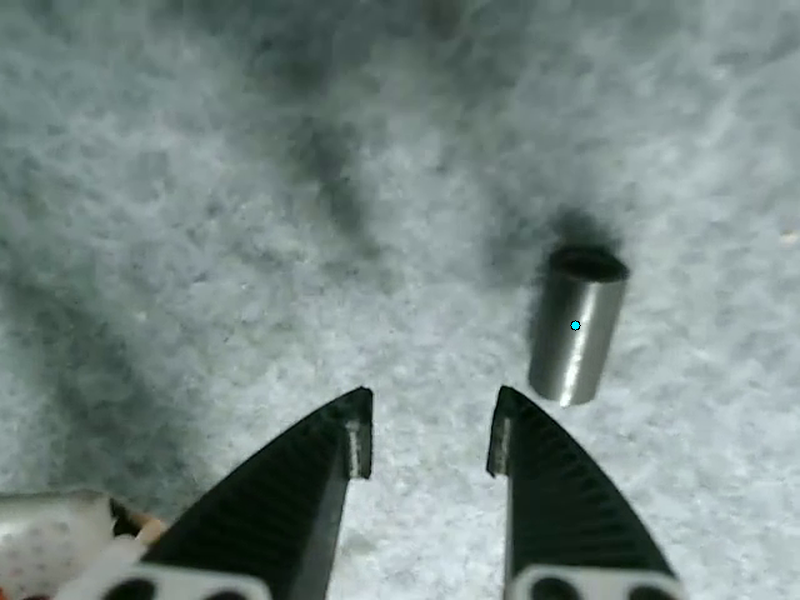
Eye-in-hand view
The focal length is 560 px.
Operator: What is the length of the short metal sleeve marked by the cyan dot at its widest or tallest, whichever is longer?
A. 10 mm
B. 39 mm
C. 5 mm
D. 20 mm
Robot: B.
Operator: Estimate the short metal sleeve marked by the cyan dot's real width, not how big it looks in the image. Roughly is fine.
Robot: 19 mm.
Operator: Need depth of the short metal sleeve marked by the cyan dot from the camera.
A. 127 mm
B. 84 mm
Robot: A.
